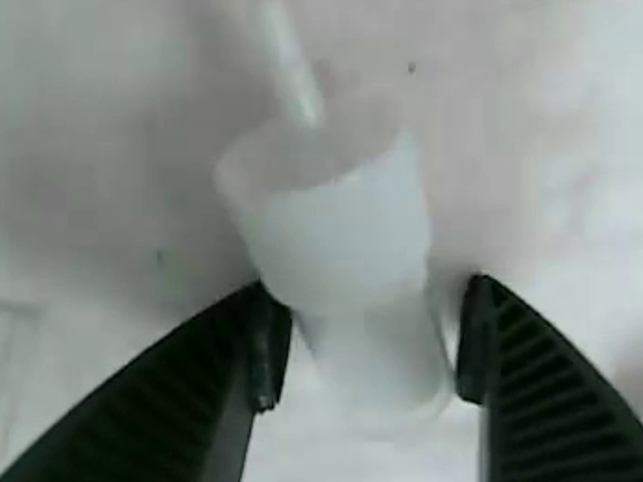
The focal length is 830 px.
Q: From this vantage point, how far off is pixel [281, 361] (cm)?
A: I'd say 13.4 cm.
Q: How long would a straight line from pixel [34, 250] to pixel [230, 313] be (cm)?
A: roughly 3.2 cm
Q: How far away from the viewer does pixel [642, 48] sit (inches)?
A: 5.0 in.
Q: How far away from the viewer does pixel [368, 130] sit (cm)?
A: The depth is 11.9 cm.
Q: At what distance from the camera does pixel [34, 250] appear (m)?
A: I'd say 0.131 m.
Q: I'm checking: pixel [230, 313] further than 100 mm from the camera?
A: Yes.
